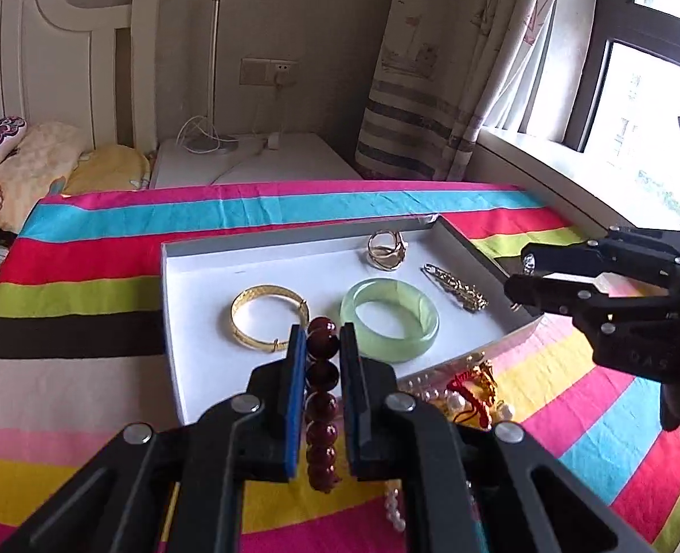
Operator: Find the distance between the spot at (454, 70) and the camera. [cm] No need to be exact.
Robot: roughly 74 cm
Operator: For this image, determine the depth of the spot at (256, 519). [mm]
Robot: roughly 153 mm
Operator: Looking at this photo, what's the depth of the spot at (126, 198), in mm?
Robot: roughly 370 mm
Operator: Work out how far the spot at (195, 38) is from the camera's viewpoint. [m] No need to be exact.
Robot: roughly 0.79 m
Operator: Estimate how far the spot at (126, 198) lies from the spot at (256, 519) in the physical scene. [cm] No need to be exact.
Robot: roughly 38 cm
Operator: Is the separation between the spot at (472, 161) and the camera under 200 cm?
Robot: yes
